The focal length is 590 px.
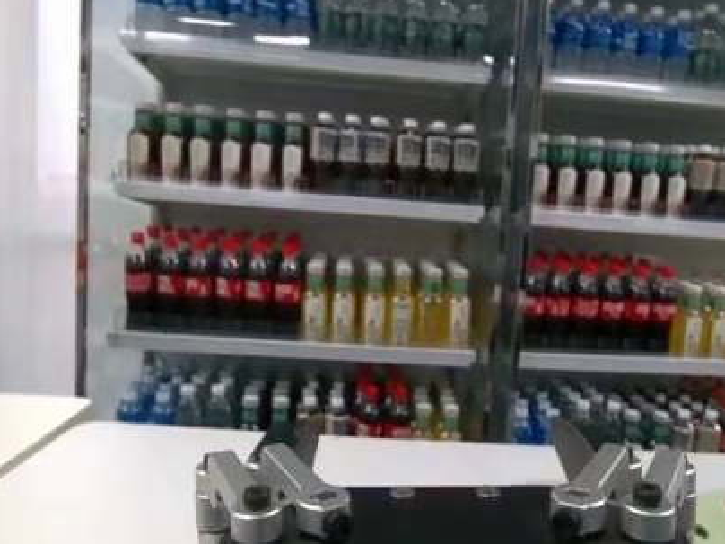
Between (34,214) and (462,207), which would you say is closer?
(462,207)

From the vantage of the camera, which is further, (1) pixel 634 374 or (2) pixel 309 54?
(1) pixel 634 374

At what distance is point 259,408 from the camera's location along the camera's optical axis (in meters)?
1.483

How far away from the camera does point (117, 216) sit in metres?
1.501

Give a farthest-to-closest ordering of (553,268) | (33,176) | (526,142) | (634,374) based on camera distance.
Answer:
(33,176), (634,374), (553,268), (526,142)

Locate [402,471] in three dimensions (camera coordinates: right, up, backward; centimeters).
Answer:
(4.1, -19.9, -58.4)

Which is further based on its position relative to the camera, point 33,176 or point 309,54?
point 33,176

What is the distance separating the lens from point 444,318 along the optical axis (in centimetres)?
148.1

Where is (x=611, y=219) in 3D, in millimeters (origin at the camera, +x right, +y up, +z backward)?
(633, 132, -1469)

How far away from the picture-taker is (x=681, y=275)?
5.577 feet

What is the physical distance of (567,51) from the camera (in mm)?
1518

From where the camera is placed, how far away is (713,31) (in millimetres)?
1510

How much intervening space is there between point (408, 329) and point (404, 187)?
355 millimetres

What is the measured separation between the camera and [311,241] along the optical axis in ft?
5.820

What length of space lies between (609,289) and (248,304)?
916 millimetres

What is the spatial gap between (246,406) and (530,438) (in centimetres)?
72.0

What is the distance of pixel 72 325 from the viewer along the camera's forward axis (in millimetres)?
2098

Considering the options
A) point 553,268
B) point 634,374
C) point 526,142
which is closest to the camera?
point 526,142

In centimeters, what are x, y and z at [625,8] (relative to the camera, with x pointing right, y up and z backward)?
(69.1, 69.1, -152.4)

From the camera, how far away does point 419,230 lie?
178.2 cm

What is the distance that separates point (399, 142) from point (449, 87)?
23.4 centimetres

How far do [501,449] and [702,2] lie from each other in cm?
156.9

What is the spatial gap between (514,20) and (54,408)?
46.91 inches
